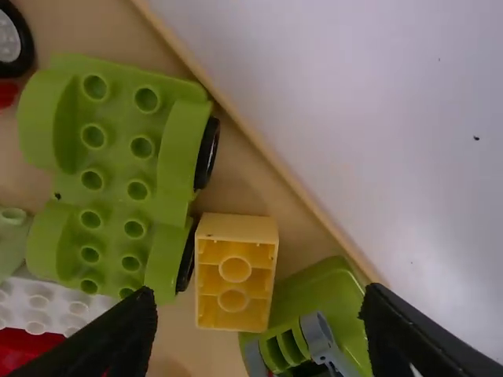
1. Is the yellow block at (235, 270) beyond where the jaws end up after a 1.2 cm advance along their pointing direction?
Yes
